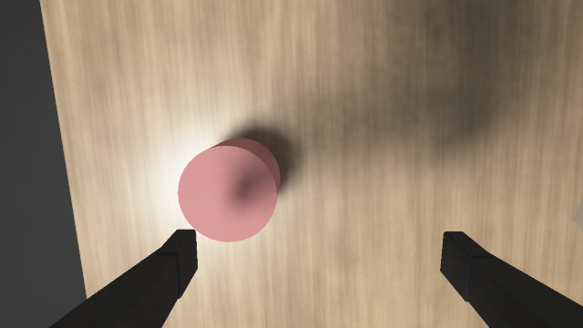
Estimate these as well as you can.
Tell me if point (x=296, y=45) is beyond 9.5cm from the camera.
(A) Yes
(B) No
A
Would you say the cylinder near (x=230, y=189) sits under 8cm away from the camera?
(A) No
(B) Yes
A
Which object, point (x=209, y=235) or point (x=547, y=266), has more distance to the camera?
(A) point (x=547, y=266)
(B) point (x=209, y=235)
A
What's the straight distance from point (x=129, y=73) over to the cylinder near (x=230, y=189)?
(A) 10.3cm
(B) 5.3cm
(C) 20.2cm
A
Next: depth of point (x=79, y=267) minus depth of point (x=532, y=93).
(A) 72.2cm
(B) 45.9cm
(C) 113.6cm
A
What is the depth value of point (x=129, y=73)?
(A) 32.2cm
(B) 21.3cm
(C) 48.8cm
B
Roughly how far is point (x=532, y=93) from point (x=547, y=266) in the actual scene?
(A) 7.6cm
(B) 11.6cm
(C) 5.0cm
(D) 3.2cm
B
